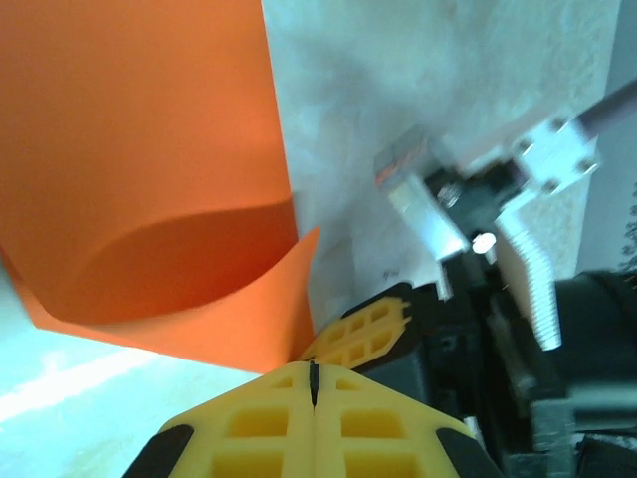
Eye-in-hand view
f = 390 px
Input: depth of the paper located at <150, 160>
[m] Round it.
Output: 0.12 m.
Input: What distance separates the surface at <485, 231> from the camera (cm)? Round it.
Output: 12 cm.
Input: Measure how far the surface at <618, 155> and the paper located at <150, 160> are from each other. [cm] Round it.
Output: 65 cm.
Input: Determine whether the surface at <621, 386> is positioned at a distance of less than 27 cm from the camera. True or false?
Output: True.
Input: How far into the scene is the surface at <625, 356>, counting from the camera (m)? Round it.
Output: 0.13 m.
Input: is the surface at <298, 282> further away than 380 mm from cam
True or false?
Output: False.
